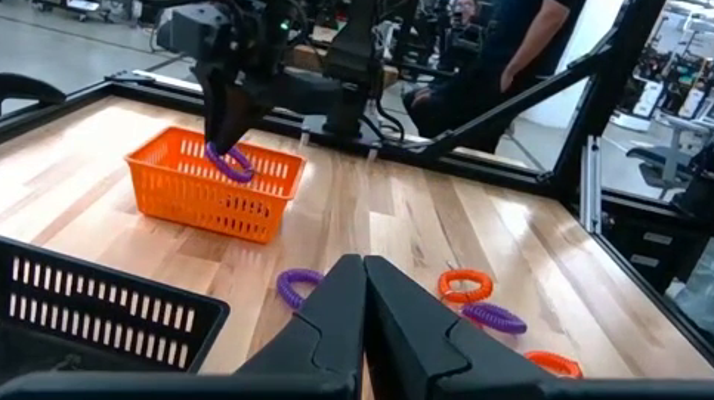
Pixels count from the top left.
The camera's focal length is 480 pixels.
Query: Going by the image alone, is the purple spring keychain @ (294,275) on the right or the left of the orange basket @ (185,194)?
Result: Right.
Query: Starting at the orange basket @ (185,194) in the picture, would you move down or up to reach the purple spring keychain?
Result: Down.
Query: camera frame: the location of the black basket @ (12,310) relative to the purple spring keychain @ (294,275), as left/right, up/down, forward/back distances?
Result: 16.7 centimetres to the left, 0.4 centimetres down, 11.3 centimetres back.
